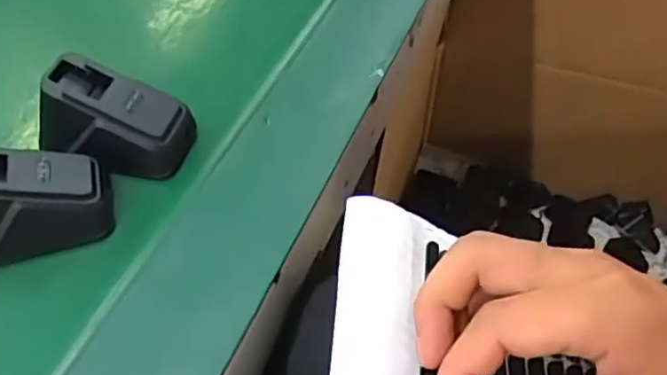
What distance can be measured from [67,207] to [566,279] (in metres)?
0.20

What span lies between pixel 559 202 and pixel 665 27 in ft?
1.00

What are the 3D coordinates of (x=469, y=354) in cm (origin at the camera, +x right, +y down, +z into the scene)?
(4.8, 5.9, 22.5)

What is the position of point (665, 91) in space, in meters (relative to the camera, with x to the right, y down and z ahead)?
(0.445, -0.128, 0.844)

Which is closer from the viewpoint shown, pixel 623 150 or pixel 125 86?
pixel 125 86

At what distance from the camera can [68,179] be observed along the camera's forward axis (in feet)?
0.91

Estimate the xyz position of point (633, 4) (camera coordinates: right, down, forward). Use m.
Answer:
(0.366, -0.222, 0.766)

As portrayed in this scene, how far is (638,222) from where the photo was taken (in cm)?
95.3

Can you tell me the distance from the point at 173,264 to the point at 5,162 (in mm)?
83

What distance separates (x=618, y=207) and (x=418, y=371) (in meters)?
0.83

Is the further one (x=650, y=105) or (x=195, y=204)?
(x=650, y=105)

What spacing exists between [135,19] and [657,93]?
0.95 metres

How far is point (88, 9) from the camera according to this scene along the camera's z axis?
110.0 centimetres

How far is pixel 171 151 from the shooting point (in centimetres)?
30.0

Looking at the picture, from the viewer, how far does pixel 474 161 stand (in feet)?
3.35

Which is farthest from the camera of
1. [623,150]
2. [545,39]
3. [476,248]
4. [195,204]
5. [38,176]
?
[623,150]

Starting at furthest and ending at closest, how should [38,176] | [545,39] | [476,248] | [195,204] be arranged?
[545,39] → [195,204] → [38,176] → [476,248]

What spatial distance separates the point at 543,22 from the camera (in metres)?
0.80

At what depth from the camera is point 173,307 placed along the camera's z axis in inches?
10.28

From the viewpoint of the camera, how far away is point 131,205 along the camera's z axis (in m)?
0.30

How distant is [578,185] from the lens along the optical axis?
100.6 centimetres
